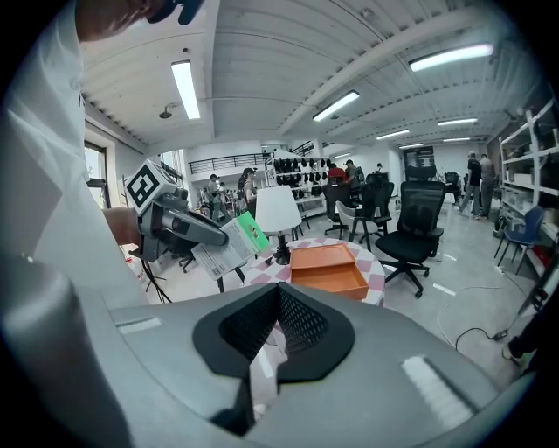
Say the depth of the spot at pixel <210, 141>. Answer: 292.6 centimeters
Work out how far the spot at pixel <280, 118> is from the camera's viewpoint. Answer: 292.5 centimeters
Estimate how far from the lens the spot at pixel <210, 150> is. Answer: 424.9 centimeters
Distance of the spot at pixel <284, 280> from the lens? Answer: 50.9 centimeters
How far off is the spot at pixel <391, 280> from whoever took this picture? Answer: 110.3 centimeters
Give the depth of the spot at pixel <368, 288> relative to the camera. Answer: 32.2 centimeters
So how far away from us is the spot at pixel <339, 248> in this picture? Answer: 53.4 centimeters
